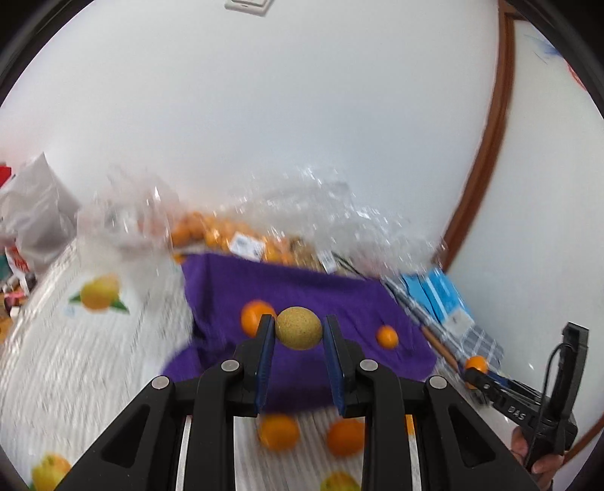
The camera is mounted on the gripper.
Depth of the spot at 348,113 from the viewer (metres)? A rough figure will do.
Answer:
approximately 0.42 m
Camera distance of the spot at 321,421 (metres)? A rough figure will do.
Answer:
approximately 0.19 m
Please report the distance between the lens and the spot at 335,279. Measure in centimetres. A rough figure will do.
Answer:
approximately 40 cm
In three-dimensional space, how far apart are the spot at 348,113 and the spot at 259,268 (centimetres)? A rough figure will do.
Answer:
approximately 37 cm
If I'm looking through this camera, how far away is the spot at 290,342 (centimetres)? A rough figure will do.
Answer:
approximately 11 cm
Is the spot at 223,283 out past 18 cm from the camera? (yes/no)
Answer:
yes
